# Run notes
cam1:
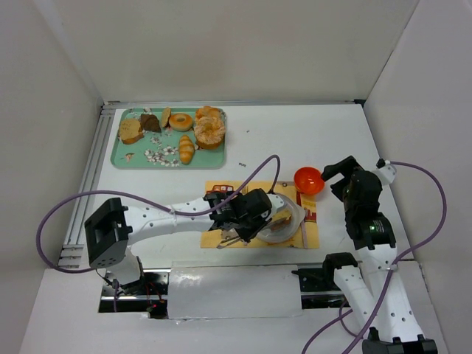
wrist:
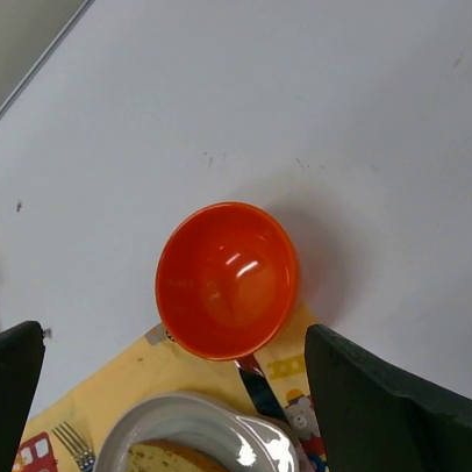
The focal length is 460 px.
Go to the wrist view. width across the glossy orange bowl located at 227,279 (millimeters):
109
